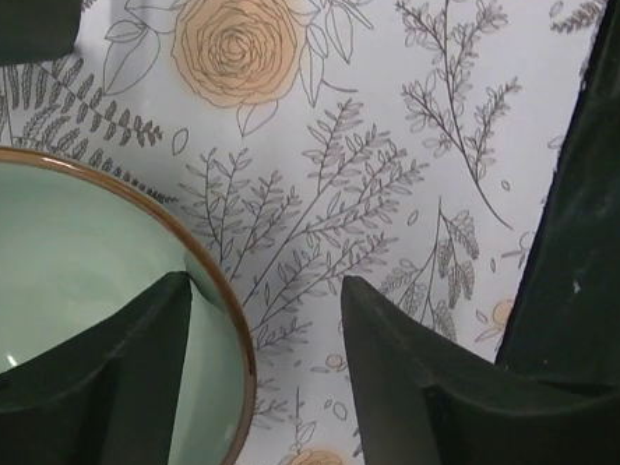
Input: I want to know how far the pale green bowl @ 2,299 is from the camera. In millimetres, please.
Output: 159
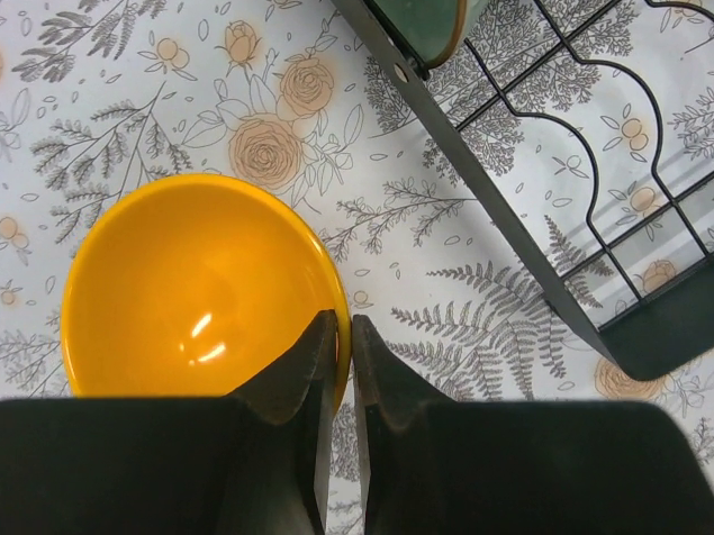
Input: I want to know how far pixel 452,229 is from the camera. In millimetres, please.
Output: 236
